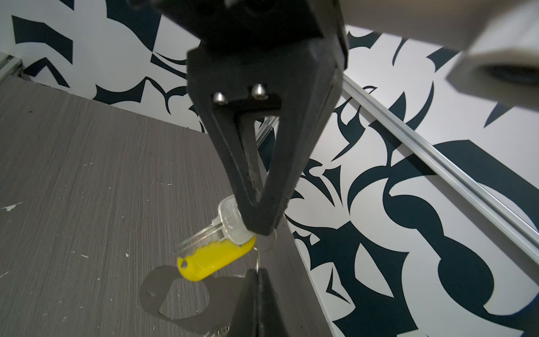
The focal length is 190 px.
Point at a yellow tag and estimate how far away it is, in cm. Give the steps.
Pixel: (216, 255)
Endpoints: (211, 242), (223, 266)
Size in the image = √((223 − 211)² + (266 − 242)²) = 27 px
Physical size ≈ 1.4 cm
Distance from the camera = focal length × physical size / size in the image = 190 × 1.4 / 27 = 9.9 cm
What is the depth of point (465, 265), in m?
0.348
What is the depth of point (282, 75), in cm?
6.8
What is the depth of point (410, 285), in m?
0.401
